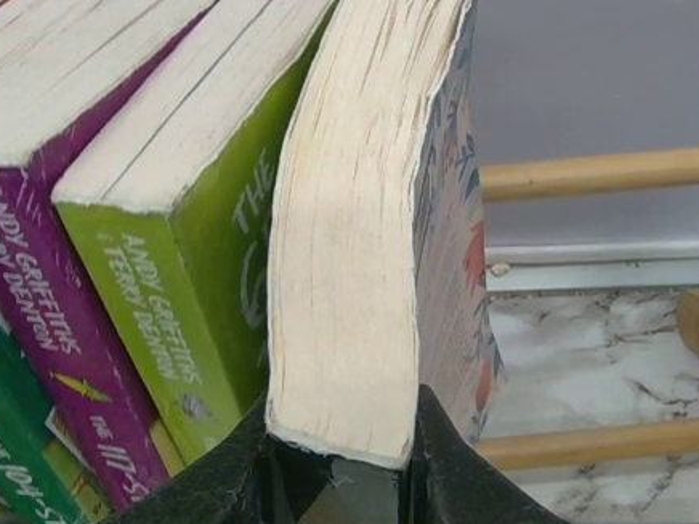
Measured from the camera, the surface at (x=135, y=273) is 122 mm away.
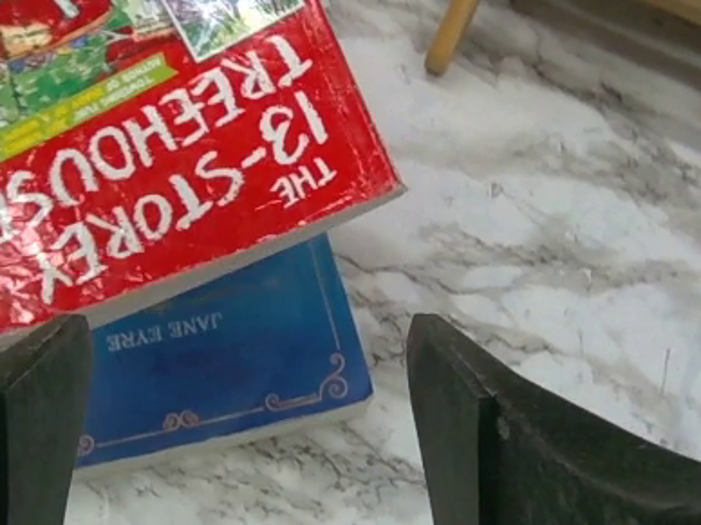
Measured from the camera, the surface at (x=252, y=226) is 222 mm away.
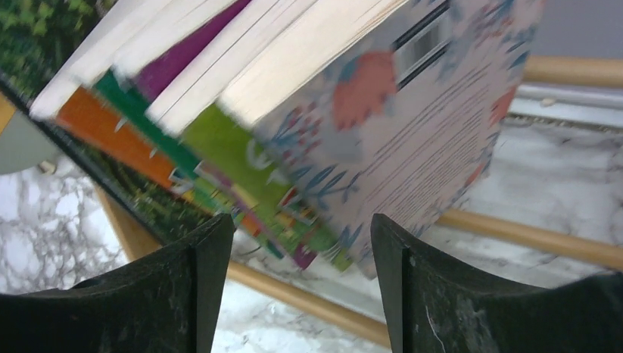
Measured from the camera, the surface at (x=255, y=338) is 338 mm away.
